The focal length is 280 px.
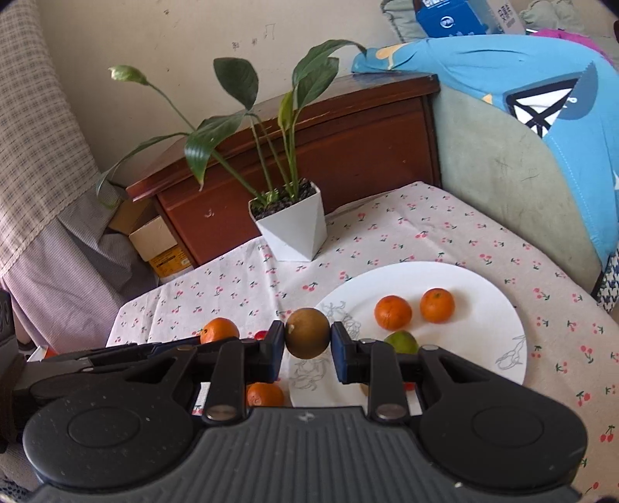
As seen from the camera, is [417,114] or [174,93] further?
[174,93]

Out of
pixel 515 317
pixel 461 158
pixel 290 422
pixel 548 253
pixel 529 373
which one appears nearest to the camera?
pixel 290 422

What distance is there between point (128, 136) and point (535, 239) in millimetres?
937

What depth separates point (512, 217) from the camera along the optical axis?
0.320 meters

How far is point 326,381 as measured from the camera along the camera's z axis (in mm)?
225

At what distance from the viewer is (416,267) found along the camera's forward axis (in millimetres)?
282

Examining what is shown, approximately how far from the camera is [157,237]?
1.760 ft

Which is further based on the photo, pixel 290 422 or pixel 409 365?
pixel 409 365

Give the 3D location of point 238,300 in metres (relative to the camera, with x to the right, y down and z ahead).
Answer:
(-0.086, 0.052, 0.362)

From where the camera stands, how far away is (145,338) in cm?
35.3

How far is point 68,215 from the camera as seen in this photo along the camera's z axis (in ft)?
1.384

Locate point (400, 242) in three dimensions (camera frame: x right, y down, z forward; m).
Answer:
(0.119, -0.022, 0.346)

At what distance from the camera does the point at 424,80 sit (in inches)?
13.43

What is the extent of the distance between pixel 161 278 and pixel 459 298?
23.36 inches

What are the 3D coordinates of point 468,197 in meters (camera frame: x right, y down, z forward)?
(0.265, -0.102, 0.408)

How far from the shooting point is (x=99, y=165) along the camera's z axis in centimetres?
67.1

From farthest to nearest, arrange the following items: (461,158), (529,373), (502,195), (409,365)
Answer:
(461,158) > (502,195) > (529,373) > (409,365)

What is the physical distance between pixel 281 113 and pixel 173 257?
0.425m

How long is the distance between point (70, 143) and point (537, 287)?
0.817m

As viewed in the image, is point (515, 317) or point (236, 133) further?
point (236, 133)

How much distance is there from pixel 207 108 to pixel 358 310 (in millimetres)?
677

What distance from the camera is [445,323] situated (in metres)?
0.228

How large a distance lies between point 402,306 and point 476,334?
71mm
